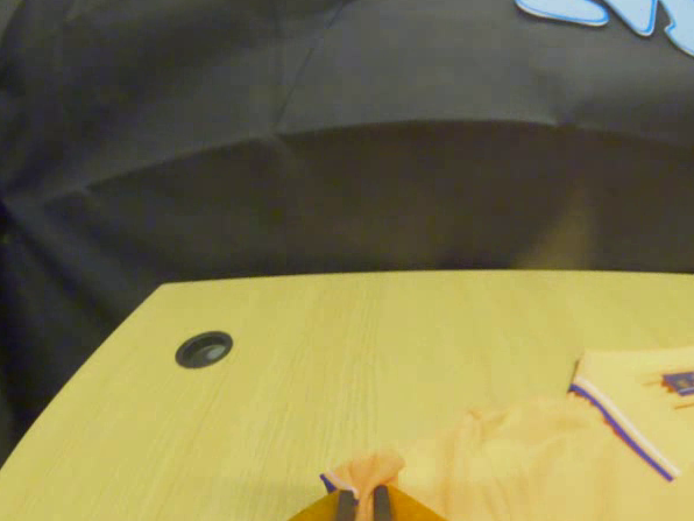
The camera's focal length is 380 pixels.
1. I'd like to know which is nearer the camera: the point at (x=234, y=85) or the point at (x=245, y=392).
The point at (x=245, y=392)
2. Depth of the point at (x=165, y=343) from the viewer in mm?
Roughly 324 mm
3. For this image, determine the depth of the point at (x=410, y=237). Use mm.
Roughly 426 mm
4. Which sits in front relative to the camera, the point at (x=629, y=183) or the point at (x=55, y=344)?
The point at (x=629, y=183)
